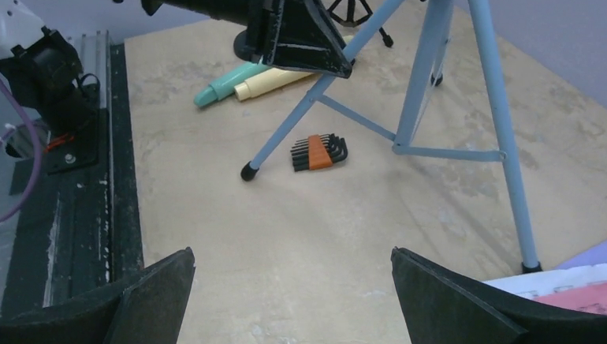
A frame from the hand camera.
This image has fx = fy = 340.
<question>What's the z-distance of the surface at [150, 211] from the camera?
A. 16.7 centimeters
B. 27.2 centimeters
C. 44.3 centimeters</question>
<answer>C.</answer>
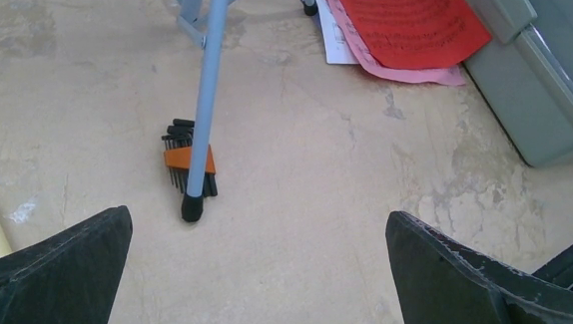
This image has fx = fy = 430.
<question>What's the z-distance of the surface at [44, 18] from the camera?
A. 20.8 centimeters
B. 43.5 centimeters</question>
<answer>B.</answer>
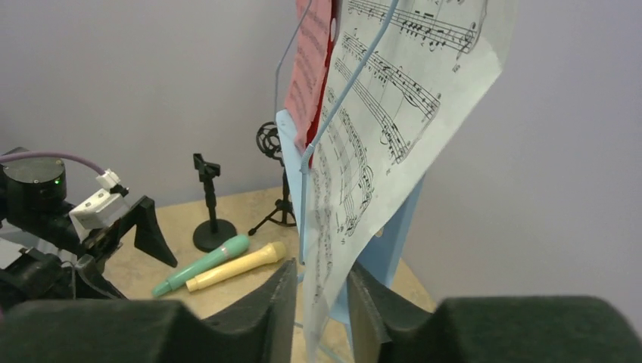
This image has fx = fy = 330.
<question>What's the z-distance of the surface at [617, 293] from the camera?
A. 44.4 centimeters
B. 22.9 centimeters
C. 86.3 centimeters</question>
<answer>A.</answer>
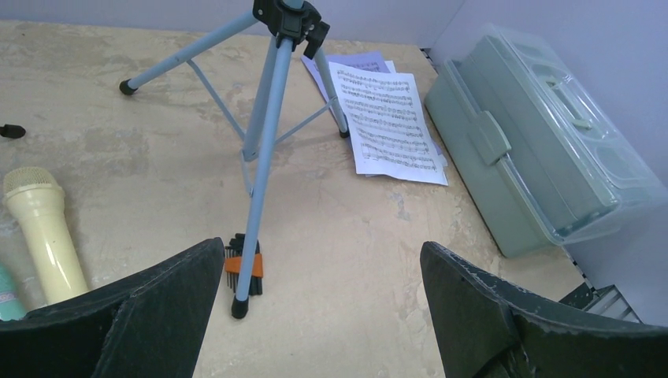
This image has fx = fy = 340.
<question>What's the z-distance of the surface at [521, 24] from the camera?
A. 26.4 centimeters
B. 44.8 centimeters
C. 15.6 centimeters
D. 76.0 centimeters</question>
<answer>D.</answer>
